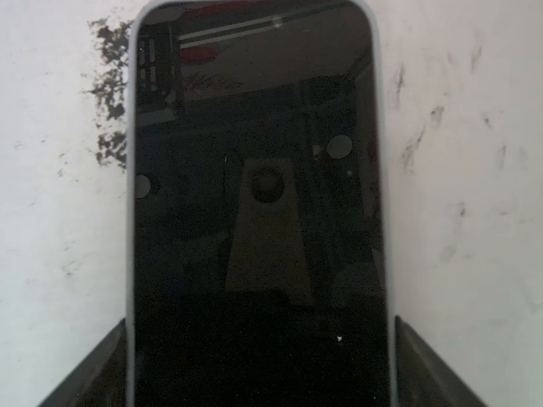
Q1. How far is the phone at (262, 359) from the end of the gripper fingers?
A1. 0.006 metres

